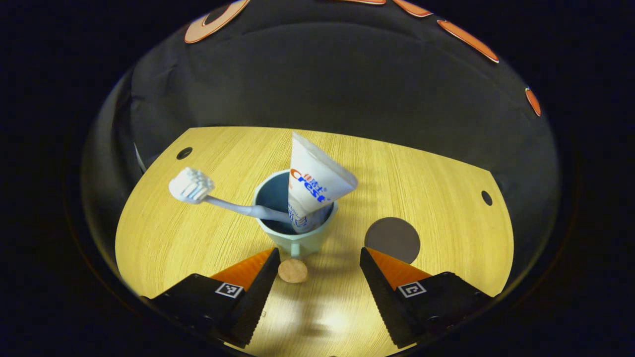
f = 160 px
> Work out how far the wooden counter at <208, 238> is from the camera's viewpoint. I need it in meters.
I'd estimate 0.205 m.
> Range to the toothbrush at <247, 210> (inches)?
4.6 in, roughly.
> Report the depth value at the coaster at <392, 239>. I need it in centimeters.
21.6 cm.
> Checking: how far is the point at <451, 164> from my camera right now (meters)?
Maybe 0.335 m.
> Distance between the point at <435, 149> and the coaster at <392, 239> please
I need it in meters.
About 0.306 m apart.
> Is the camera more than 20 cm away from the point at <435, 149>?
yep
